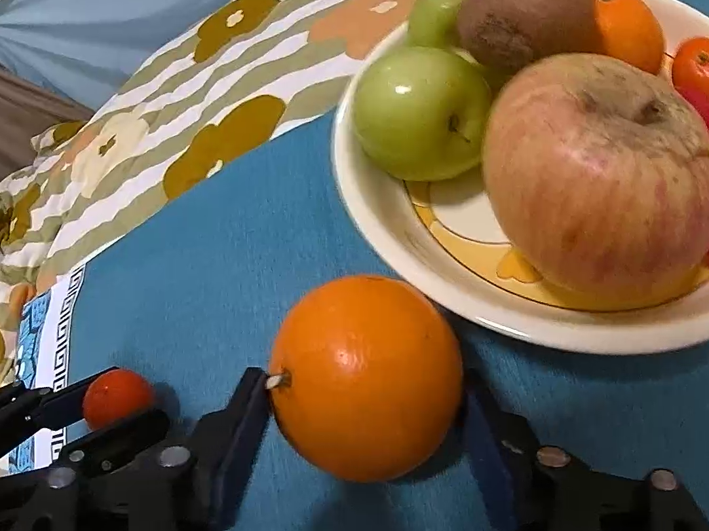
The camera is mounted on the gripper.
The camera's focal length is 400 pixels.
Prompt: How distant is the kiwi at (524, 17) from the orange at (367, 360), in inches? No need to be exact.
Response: roughly 4 inches

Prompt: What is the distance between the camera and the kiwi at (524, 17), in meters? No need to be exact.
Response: 0.09 meters.

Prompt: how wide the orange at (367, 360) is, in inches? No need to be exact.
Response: That'd be about 2 inches.

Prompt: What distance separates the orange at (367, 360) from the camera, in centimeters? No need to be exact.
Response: Estimated at 10 centimeters.

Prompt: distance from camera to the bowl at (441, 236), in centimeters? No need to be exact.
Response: 15 centimeters, roughly.

